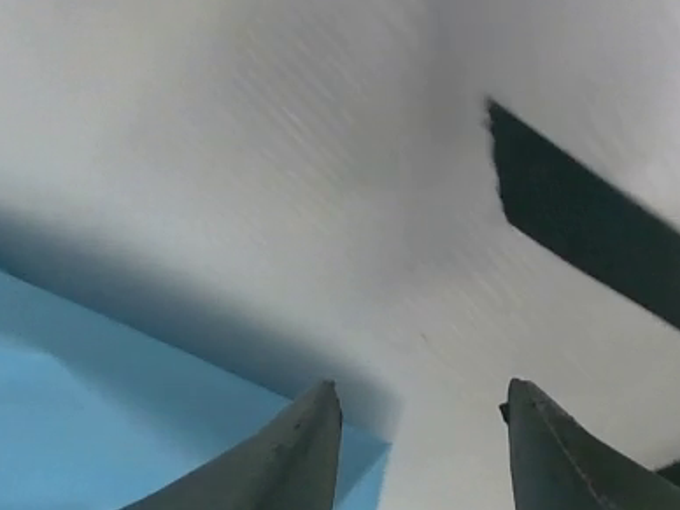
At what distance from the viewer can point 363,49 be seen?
6.51 inches

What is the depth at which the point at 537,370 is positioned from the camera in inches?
7.93

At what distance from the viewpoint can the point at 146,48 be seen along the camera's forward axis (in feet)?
0.597

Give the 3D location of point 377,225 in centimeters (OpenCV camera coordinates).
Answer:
(1.1, -0.8, 19.0)

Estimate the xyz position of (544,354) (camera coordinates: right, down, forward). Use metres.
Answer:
(0.061, 0.030, 0.197)

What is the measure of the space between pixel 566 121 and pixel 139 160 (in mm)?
117

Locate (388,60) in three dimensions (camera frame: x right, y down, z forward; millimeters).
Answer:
(12, -46, 165)

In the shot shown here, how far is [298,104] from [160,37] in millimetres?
37

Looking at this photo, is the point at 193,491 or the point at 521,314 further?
the point at 521,314

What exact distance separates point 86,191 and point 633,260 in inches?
6.21

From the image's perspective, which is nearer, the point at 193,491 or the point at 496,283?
the point at 193,491

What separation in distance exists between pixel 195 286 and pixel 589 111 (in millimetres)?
130

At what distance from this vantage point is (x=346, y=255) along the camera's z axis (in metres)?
0.198

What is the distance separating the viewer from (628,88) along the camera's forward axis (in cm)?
15.1

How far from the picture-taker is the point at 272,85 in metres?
0.177

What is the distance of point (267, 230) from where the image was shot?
0.663 ft

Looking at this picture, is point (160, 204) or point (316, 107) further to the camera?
point (160, 204)

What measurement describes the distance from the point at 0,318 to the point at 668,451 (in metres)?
0.202

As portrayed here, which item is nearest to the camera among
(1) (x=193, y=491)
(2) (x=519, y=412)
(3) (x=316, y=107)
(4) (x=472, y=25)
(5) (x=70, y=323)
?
(1) (x=193, y=491)

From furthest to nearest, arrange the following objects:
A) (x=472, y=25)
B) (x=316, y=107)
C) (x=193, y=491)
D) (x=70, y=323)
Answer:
1. (x=70, y=323)
2. (x=316, y=107)
3. (x=472, y=25)
4. (x=193, y=491)

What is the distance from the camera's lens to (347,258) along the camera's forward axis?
0.652 ft

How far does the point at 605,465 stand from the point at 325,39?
0.118 m

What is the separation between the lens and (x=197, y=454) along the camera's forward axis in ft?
0.623
